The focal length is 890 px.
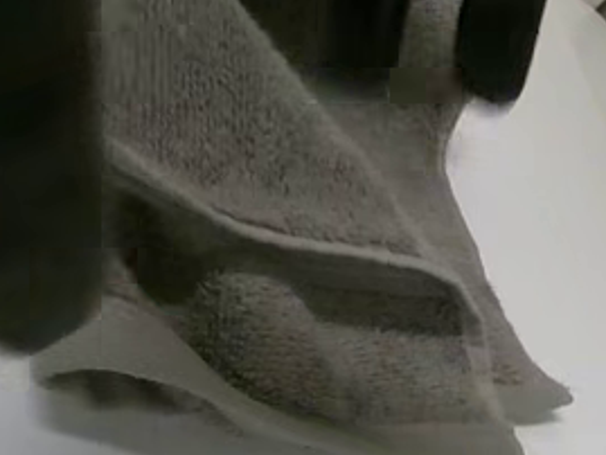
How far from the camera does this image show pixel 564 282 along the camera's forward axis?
439 mm

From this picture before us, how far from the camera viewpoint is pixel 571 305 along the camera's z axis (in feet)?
1.40

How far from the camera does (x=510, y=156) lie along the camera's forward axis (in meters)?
0.50

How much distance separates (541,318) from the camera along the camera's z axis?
1.310 feet

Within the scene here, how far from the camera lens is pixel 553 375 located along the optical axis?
1.229ft

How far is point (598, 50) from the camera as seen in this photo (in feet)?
2.62

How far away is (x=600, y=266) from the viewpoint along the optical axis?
480mm
